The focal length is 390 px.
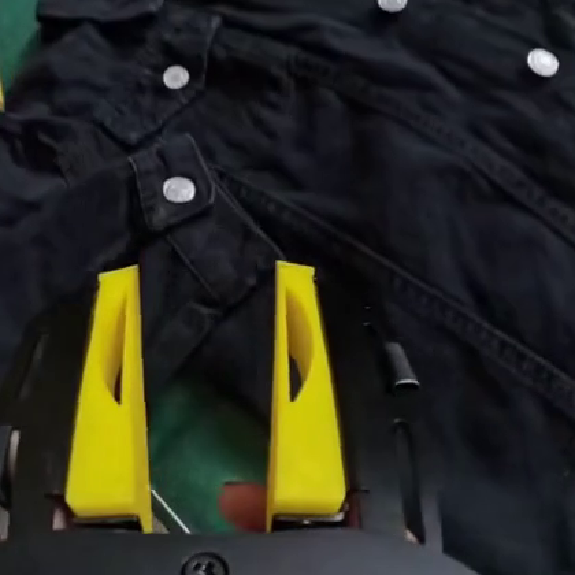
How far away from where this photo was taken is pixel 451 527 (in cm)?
17.5

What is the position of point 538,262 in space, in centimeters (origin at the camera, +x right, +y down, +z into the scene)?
(13.4, -1.3, 18.4)

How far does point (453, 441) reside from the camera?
184 millimetres

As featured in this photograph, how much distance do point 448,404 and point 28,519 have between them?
18.8 cm

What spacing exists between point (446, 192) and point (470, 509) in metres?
0.168

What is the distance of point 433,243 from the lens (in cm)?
19.9

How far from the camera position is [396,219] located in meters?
0.204

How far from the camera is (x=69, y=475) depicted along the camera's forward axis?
0.058 meters

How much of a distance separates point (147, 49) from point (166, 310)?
0.204m

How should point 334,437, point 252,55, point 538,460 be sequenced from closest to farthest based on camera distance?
point 334,437, point 538,460, point 252,55

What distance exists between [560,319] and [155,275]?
0.737ft

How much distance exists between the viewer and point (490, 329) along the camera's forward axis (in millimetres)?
186

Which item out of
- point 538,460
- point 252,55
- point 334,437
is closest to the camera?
point 334,437

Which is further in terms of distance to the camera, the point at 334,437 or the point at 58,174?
the point at 58,174

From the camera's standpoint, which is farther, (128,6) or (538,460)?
(128,6)

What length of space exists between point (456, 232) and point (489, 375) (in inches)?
2.97

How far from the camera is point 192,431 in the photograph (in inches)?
8.86

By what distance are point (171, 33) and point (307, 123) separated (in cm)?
13.6

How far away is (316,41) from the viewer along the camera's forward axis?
221 millimetres

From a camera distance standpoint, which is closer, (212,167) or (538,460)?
(538,460)

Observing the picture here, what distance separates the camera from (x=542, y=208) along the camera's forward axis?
0.612 ft

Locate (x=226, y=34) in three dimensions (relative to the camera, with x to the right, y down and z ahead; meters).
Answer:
(-0.037, -0.180, 0.238)

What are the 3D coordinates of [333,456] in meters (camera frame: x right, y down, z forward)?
(0.009, 0.032, 0.070)
